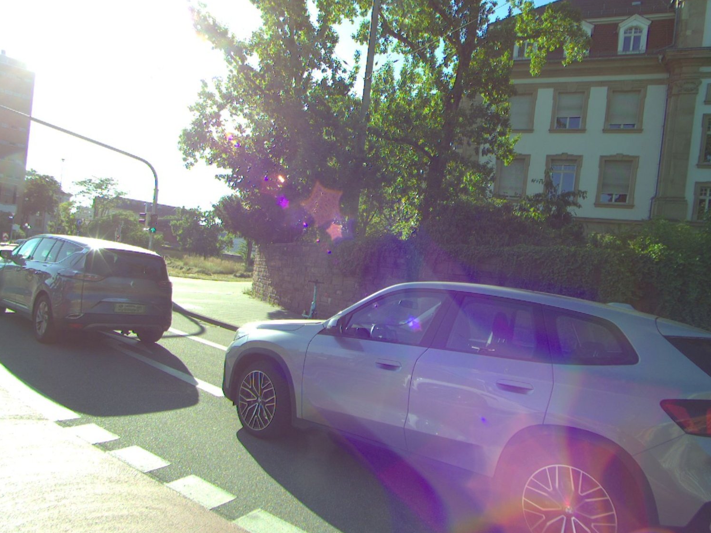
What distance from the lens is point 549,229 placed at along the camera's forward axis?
37.5 ft

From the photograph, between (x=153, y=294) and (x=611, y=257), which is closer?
(x=153, y=294)

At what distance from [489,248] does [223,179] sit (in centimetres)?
1243

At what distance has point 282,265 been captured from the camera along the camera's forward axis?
59.6ft

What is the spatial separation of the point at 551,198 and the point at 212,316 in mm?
9786

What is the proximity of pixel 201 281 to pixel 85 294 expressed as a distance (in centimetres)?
2303

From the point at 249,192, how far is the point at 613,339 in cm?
1820

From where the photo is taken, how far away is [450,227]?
12.0 m

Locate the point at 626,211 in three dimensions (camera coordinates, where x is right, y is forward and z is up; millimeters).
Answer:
(15987, 28063, 3115)

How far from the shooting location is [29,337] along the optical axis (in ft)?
24.6

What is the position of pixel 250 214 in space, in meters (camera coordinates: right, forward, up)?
(-4.33, 19.45, 2.03)

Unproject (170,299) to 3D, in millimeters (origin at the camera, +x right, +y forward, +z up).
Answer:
(-3120, 7921, -543)

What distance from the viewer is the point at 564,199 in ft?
40.6

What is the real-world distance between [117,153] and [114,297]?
13.9m

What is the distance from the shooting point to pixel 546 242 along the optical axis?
10.9 metres

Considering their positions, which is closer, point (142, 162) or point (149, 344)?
point (149, 344)

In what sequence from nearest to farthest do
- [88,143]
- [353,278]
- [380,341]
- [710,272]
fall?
[380,341] < [710,272] < [353,278] < [88,143]

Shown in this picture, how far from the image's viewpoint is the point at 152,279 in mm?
7570

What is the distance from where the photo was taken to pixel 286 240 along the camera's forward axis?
20.7 metres

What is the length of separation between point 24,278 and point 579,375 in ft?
27.9

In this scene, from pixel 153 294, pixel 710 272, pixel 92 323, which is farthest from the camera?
pixel 710 272

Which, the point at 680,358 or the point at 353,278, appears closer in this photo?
the point at 680,358

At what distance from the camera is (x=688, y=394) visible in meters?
2.61
